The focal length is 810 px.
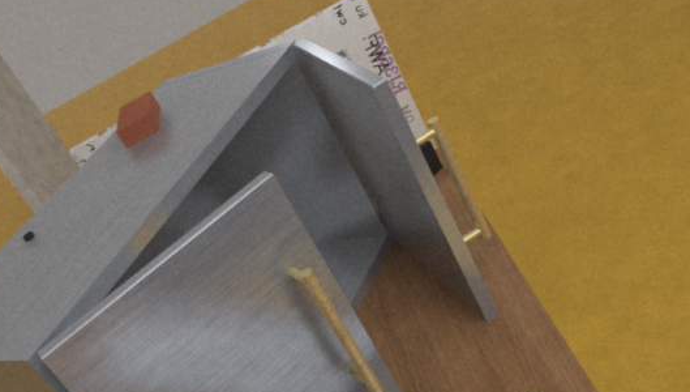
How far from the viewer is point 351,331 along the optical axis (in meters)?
0.712

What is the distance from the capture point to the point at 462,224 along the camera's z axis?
980 millimetres

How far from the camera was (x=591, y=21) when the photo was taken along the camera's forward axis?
2.823 meters

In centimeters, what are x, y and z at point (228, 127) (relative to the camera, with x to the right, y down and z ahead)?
(-11.2, -6.6, 78.3)

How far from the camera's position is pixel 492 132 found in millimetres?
2516

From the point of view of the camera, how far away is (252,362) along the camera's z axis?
0.661 metres

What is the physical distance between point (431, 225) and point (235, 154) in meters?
0.323

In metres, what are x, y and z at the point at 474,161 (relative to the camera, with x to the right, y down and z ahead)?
(0.373, -0.099, 2.427)

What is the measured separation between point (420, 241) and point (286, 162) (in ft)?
0.680

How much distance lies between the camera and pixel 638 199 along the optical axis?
1.966 metres

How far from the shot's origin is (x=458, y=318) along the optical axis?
84.6 cm

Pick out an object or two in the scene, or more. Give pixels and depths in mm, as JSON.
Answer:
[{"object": "block", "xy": [138, 119], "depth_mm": 844}]

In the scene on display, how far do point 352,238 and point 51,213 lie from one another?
1.259 feet

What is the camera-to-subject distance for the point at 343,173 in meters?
0.964
